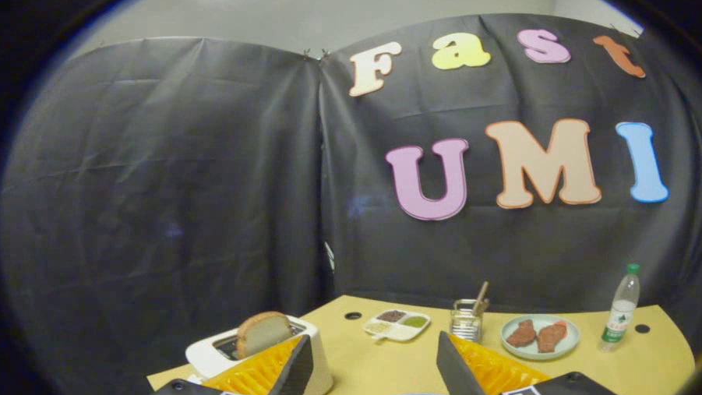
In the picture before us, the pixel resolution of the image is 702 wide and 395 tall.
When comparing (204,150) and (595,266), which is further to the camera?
(204,150)

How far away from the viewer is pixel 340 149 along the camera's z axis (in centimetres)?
110.9

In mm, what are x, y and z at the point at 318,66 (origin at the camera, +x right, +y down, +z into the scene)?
(-195, -833, 1226)

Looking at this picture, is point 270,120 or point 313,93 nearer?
point 270,120

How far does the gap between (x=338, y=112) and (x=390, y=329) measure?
3.412 ft

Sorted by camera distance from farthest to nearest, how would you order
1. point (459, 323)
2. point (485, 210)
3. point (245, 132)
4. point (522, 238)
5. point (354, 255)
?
point (354, 255)
point (245, 132)
point (485, 210)
point (522, 238)
point (459, 323)

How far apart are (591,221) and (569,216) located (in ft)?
0.275

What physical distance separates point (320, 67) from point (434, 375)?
60.81 inches

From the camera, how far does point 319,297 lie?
1016 millimetres

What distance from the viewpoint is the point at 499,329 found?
486mm

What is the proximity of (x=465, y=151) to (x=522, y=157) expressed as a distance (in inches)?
7.66

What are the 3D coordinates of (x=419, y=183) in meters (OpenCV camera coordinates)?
(0.242, -0.062, 0.891)

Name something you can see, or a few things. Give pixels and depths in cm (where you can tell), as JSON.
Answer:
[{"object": "table", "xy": [372, 374], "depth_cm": 39.2}, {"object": "white toaster", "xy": [208, 356]}, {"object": "plastic water bottle", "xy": [621, 308]}]

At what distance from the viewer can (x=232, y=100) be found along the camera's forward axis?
35.28 inches

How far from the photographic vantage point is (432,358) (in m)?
0.419

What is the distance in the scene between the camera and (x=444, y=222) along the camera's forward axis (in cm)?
82.3

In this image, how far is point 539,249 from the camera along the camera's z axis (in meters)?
0.614

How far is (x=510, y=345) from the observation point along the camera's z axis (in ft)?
1.212
